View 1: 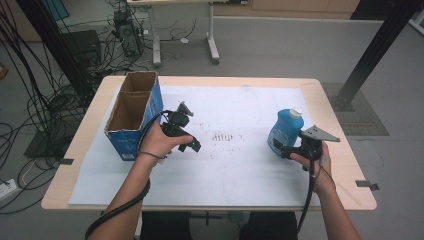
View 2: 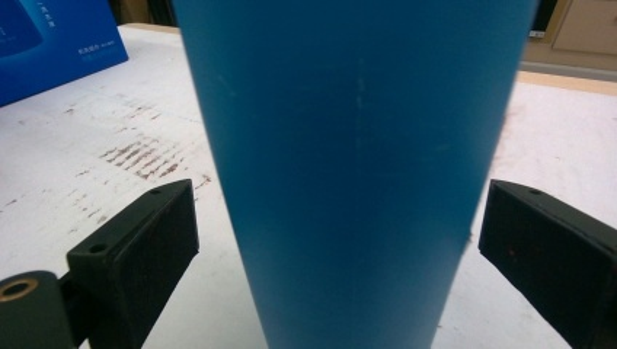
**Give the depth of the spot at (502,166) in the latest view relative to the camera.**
213 millimetres

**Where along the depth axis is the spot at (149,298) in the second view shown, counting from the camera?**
68 millimetres

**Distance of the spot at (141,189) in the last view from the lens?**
216 millimetres

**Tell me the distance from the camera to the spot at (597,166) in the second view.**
206 millimetres

